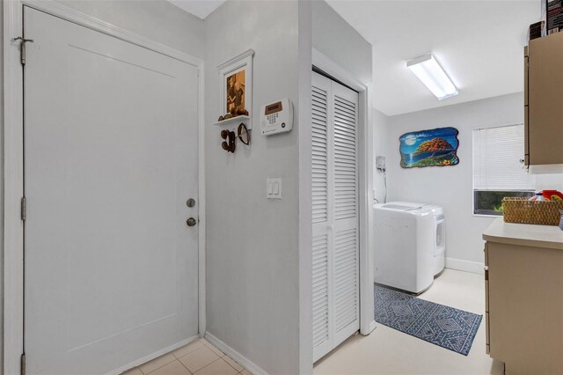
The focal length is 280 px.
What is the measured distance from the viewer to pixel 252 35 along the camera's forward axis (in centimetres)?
173

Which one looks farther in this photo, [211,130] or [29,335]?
[211,130]

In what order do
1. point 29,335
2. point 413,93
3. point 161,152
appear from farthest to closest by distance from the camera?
point 413,93
point 161,152
point 29,335

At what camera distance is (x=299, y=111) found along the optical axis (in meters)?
1.47

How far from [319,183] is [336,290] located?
0.80 m

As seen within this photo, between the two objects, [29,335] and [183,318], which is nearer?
[29,335]

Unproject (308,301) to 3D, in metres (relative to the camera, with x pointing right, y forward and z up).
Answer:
(0.15, 1.52, -0.62)

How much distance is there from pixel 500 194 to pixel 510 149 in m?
0.59

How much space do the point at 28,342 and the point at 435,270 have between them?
380 cm

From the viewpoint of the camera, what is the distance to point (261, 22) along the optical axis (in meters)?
1.66

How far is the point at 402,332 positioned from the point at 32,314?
246 cm

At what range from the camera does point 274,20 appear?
62.3 inches

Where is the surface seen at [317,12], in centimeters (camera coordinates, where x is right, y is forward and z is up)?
(23, 181, 114)

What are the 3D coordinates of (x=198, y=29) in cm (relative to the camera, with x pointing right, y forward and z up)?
(-63, 208, 119)

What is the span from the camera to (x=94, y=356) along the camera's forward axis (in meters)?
1.60

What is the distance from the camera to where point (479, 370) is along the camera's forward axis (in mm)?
1787

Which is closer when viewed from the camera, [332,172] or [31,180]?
[31,180]

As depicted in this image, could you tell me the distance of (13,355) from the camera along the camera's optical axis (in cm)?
135

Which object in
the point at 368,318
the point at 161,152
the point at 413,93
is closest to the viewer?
the point at 161,152

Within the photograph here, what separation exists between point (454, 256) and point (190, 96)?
158 inches

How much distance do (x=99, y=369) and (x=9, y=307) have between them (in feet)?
2.01

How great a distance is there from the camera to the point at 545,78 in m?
1.54

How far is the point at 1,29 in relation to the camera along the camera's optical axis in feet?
4.35
